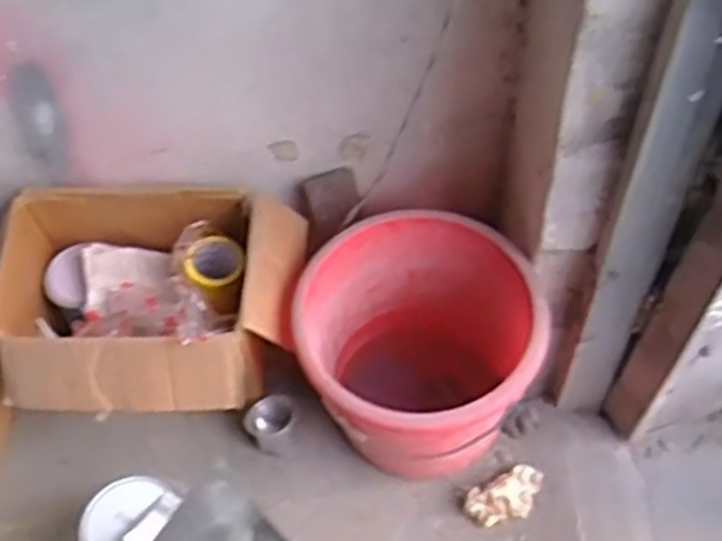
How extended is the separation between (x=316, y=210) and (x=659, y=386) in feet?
2.04

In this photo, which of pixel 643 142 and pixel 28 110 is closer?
pixel 643 142

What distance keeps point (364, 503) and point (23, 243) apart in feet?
2.42

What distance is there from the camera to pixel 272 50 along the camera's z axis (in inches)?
50.50

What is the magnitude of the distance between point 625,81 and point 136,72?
2.331ft

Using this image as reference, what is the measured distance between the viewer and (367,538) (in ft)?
4.75

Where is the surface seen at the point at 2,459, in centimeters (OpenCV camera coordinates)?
(-63.6, 33.6, 145.6)

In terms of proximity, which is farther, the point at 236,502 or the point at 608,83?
the point at 608,83

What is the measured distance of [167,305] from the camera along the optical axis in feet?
4.52

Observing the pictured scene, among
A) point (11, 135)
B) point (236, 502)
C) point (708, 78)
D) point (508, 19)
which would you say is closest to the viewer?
point (236, 502)

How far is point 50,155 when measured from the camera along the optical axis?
1418mm

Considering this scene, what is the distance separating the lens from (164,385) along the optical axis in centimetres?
129.5

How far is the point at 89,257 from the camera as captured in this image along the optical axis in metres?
1.46

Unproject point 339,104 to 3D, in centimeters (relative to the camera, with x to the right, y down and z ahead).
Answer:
(-3.8, -26.7, 136.7)

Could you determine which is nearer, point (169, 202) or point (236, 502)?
point (236, 502)

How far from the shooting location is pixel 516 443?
60.44 inches

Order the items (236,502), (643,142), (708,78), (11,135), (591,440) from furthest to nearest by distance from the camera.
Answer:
(591,440), (11,135), (643,142), (708,78), (236,502)

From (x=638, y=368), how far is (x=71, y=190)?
38.64 inches

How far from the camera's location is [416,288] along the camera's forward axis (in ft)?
5.30

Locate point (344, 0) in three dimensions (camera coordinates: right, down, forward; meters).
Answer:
(-0.026, -0.391, 1.224)

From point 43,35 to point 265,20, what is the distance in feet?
1.11

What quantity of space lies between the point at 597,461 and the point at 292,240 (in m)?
0.66

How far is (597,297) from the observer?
1317 mm
